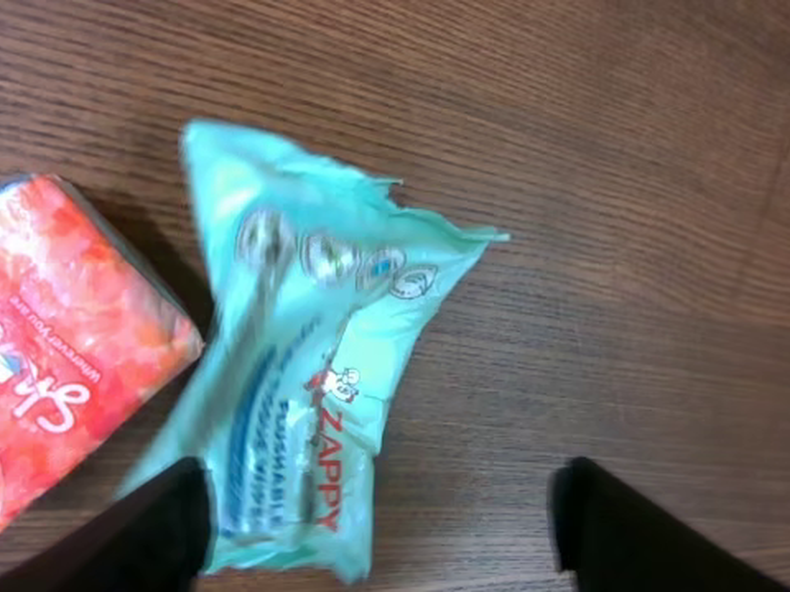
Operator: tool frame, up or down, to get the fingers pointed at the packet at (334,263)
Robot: Up
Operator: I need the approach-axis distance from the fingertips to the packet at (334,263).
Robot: 42 millimetres
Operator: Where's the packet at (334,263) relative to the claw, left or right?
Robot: Left
